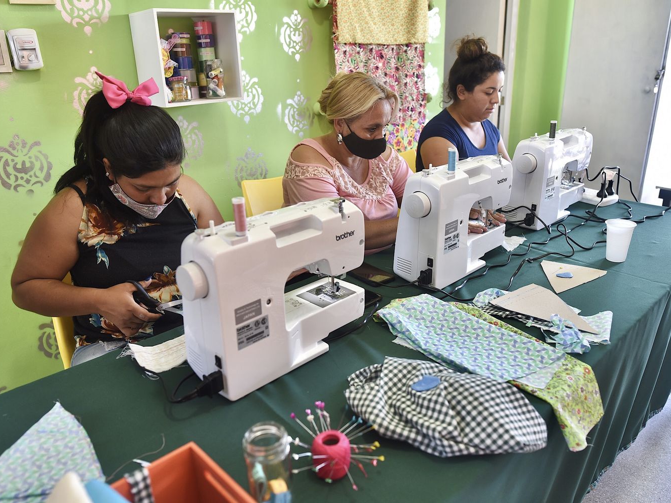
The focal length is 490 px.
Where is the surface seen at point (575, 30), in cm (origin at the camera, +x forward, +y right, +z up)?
(395, 194, 179)

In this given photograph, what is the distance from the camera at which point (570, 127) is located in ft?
14.0

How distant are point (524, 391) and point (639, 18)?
3739 mm

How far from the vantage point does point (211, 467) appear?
2.33 ft

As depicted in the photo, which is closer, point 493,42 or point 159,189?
point 159,189

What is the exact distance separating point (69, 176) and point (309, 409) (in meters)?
1.00

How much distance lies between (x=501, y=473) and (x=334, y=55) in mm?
2455

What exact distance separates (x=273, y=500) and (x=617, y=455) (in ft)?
5.50

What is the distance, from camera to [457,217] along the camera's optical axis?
144cm

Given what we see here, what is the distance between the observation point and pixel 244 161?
2.59 m

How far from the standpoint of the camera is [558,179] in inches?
75.4

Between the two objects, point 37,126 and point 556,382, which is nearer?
point 556,382

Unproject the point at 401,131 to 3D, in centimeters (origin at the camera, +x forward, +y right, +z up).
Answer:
(327, 44, 81)

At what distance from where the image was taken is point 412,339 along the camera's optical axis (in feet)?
3.82

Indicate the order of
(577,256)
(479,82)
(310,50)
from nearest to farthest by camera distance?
(577,256)
(479,82)
(310,50)

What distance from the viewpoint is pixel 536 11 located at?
413cm

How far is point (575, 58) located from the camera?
400 cm

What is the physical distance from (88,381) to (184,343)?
0.71ft

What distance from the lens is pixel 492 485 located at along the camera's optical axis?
2.69ft

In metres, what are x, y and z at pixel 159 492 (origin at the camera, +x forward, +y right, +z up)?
(0.71, -0.25, -0.35)

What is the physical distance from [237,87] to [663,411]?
240 centimetres

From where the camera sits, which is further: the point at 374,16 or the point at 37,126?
the point at 374,16

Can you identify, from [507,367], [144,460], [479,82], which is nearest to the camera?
[144,460]
